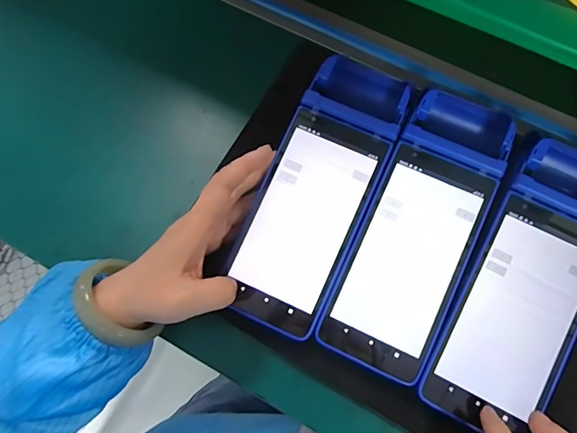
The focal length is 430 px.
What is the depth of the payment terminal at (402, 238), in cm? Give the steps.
Edges: (472, 103), (362, 366)
True size ≈ 21.5 cm
Apparent size = √((472 - 362)² + (366 - 103)²) = 285 px
Depth = focal length × true size / apparent size = 430 × 21.5 / 285 = 32.4 cm
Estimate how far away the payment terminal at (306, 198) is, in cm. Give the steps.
Edges: (368, 67), (255, 322)
True size ≈ 21.8 cm
Apparent size = √((368 - 255)² + (322 - 67)²) = 279 px
Depth = focal length × true size / apparent size = 430 × 21.8 / 279 = 33.6 cm
